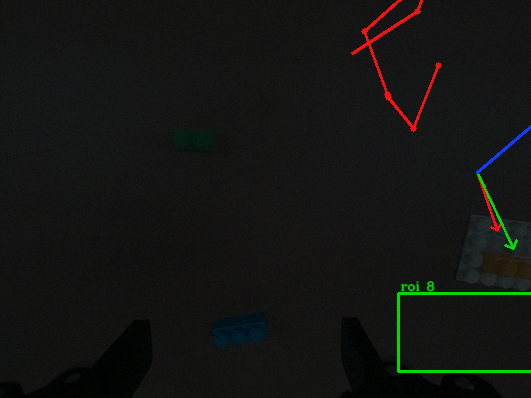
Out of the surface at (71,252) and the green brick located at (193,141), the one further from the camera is the surface at (71,252).
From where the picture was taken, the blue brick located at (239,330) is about 0.579 m away.
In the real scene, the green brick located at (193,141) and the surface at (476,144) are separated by 0.489 m, point to point.
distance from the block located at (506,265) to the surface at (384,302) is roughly 0.214 m
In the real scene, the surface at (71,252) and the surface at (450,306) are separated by 0.721 m, point to point.
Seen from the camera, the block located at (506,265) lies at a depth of 0.552 m.
